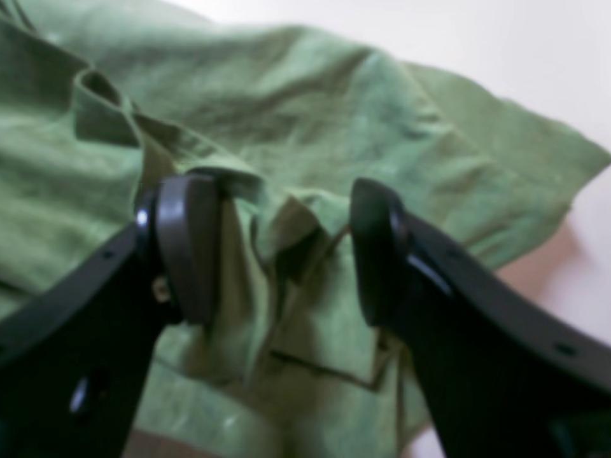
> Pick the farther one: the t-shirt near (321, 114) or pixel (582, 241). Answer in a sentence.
Between pixel (582, 241) and the t-shirt near (321, 114), the one that lies farther from the camera is pixel (582, 241).
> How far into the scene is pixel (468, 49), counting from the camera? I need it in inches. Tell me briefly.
The distance between the lens and pixel (468, 49) is 5.9 in.
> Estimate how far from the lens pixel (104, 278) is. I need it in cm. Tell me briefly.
The range from the camera to pixel (104, 278) is 6.9 cm.
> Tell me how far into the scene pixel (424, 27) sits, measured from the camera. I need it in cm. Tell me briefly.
Pixel (424, 27) is at a depth of 14.6 cm.
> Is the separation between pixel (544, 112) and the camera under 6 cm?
No
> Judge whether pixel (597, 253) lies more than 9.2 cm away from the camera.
Yes
